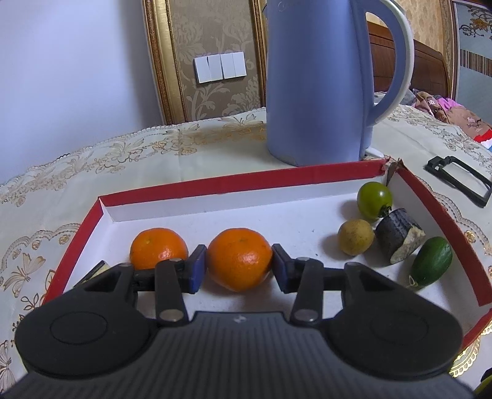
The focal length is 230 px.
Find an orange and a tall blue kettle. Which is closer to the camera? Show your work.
Orange: at (240, 259), depth: about 12.3 cm
Tall blue kettle: at (320, 83), depth: about 21.8 cm
Depths: 12.3 < 21.8
Closer: orange
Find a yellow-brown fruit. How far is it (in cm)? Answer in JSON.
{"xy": [355, 237], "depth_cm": 15.0}
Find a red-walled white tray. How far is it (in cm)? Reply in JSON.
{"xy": [246, 184], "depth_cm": 21.2}
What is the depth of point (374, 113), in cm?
22.9
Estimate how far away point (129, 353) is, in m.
0.043
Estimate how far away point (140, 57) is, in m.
0.630
